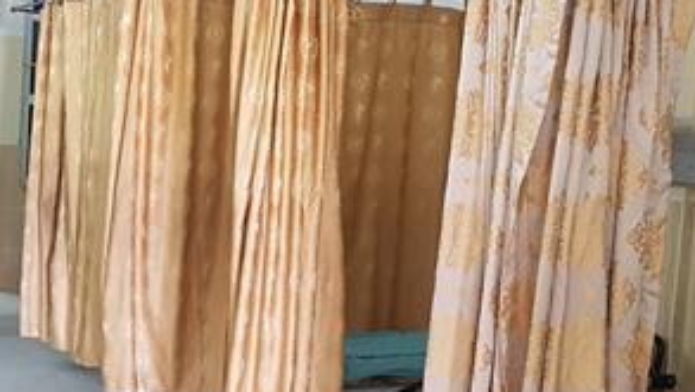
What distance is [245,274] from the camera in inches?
170

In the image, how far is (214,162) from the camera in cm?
580

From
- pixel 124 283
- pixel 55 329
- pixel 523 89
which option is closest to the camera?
pixel 523 89

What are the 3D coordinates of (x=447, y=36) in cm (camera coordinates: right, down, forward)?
(53, -85, 641)

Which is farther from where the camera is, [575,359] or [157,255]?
[157,255]

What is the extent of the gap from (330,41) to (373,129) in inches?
71.2

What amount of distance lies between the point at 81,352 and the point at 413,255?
1928 mm

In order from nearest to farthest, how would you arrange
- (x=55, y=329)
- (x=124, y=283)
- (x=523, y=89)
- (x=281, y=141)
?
1. (x=523, y=89)
2. (x=281, y=141)
3. (x=124, y=283)
4. (x=55, y=329)

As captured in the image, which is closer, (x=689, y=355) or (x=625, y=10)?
(x=625, y=10)

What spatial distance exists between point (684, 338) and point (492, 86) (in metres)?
3.10

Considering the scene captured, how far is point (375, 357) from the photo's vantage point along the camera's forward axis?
17.5 feet

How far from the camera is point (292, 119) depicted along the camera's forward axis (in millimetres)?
4355

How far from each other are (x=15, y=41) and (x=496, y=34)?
26.9ft

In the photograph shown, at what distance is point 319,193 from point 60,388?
3006mm

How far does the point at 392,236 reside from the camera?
248 inches

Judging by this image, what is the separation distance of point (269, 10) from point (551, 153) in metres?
1.73

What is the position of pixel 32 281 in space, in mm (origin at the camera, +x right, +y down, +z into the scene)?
(-1911, 516, 6886)

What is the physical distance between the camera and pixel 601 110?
3038 mm

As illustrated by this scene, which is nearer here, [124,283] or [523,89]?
[523,89]

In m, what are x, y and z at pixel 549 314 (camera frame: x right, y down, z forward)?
(0.51, 0.30, 3.03)

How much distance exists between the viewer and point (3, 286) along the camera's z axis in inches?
414

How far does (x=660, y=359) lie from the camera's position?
19.1ft

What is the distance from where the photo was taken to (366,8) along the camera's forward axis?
245 inches
